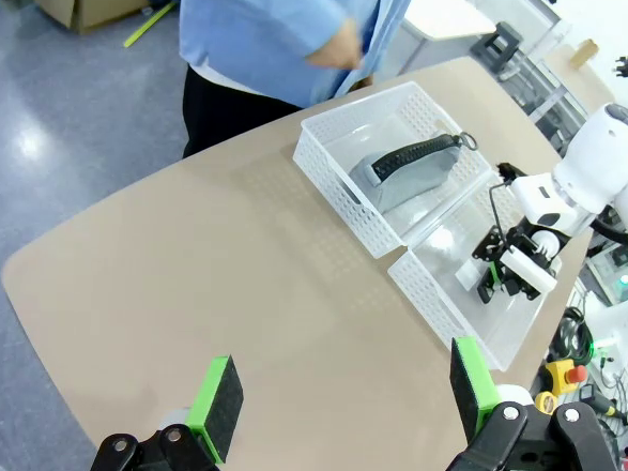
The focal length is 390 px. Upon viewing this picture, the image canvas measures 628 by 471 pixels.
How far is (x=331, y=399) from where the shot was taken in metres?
0.428

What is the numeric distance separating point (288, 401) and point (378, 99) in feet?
1.560

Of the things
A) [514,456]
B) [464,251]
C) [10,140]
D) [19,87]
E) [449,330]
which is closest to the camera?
[514,456]

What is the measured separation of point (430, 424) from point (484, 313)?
20.9 cm

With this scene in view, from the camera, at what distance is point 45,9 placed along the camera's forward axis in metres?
1.560

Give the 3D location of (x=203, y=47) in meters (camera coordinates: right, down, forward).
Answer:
(-0.175, -0.299, 0.553)

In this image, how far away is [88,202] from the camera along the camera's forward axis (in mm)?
1306

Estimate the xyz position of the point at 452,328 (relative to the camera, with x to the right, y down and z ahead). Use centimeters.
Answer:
(18.5, 12.3, 49.0)

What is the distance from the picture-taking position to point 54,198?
1.256m

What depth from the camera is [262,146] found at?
555 mm

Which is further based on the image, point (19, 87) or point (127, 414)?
point (19, 87)

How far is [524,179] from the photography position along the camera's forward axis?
0.450 m

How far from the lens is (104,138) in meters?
1.449

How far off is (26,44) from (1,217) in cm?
109.6

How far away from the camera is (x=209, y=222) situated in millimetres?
472

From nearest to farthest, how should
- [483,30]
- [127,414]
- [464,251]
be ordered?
[127,414]
[464,251]
[483,30]

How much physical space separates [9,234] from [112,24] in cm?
134.6

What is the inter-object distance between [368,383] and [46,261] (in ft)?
1.356

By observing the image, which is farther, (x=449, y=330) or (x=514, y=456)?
(x=449, y=330)

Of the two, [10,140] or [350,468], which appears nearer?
[350,468]

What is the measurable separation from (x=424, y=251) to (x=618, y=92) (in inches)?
137.47

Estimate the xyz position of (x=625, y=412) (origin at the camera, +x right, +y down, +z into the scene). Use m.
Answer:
(0.925, 0.516, 0.794)

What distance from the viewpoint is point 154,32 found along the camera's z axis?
1824mm
